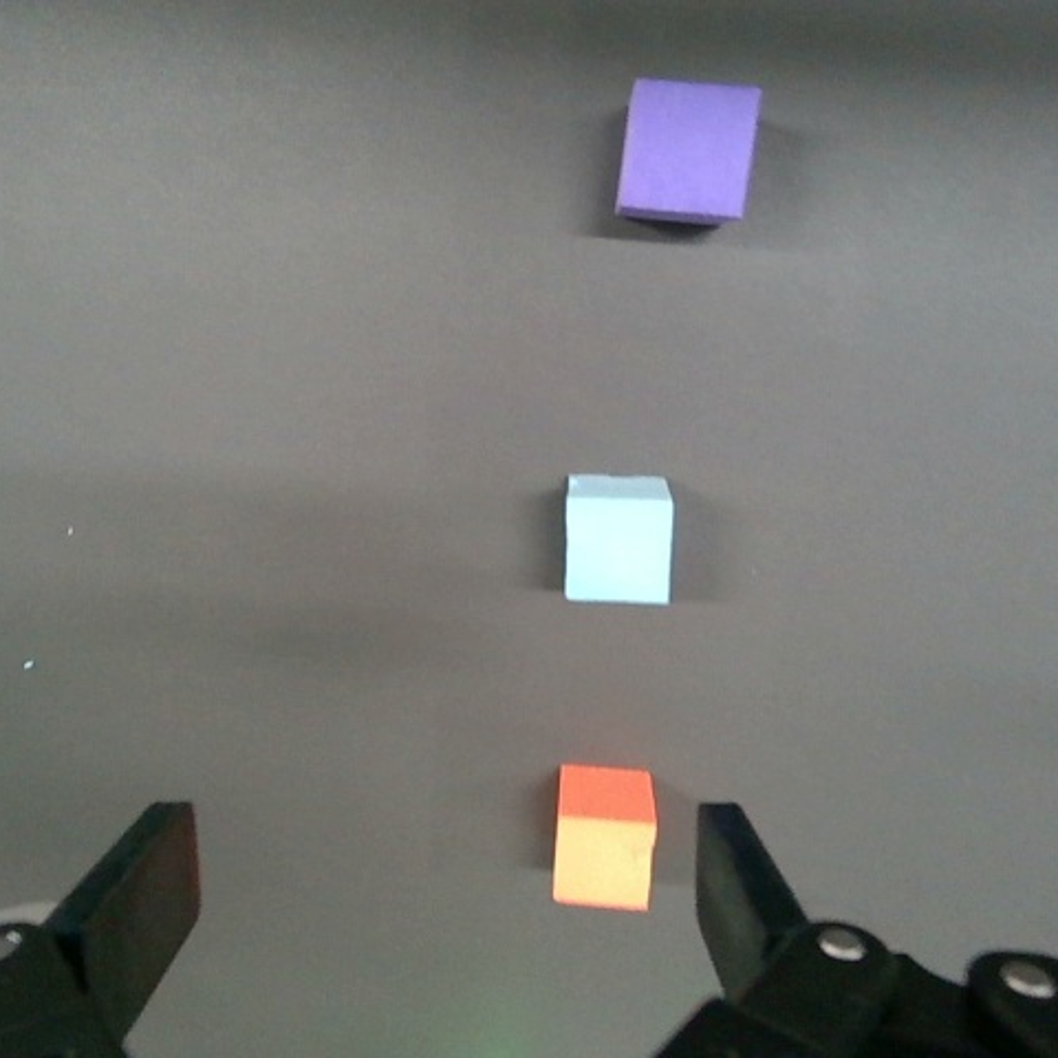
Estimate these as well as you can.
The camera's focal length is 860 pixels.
The purple block located at (688, 144) is the goal: which vertical direction on screen gets the orange block located at (605, 843) there?
up
To sit in the horizontal centre of the image, should the purple block located at (688, 144) move right or left?
left
Based on the image, is the purple block located at (688, 144) more than 3 inches across?
no
Is the orange block located at (605, 843) narrow enough to fit between gripper fingers that open to 1.1 inches?
no
